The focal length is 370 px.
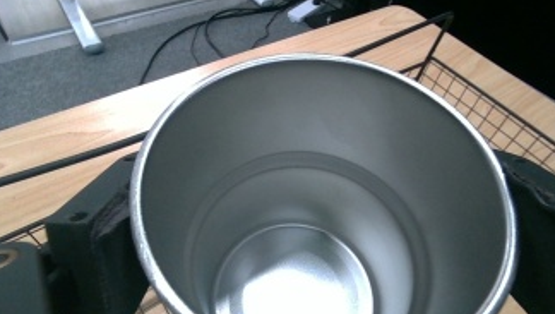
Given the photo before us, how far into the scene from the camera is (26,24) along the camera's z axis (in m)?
1.42

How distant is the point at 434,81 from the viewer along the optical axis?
40.8 cm

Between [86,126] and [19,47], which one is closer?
[86,126]

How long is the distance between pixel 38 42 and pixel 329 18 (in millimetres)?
1104

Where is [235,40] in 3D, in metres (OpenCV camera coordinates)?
(-0.160, -0.449, 1.467)

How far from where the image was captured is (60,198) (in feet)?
0.96

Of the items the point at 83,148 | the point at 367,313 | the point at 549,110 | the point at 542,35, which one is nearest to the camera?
the point at 367,313

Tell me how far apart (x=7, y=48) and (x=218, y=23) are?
73.6 cm

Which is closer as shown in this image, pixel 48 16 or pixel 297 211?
pixel 297 211

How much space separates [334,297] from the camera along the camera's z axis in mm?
109

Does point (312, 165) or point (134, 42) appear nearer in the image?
point (312, 165)

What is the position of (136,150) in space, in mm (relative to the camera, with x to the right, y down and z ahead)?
(-122, -6, 328)

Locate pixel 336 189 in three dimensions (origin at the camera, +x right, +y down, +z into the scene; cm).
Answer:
(1.8, 1.0, 11.1)

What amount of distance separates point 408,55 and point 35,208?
403 millimetres

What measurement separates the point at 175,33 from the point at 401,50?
1.19 m

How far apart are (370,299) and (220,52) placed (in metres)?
1.39

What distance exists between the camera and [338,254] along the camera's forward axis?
11.6cm

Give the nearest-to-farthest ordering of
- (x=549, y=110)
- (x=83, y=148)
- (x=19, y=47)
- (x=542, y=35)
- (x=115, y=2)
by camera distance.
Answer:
(x=83, y=148), (x=549, y=110), (x=542, y=35), (x=19, y=47), (x=115, y=2)

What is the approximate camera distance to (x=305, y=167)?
0.11 metres

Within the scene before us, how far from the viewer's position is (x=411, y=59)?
43.4 centimetres

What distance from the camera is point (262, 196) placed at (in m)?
0.11

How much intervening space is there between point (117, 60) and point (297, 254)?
1.38 m

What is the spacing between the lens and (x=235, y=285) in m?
0.11
